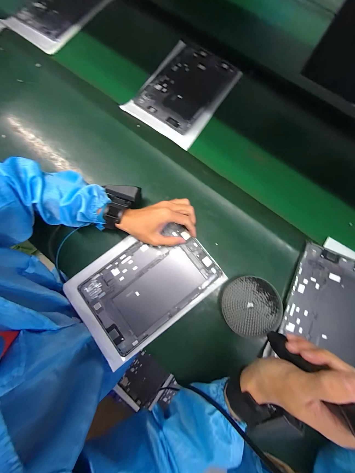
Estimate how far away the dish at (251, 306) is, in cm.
33.4
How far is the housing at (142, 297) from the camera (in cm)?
35.3
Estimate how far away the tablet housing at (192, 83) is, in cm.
44.8
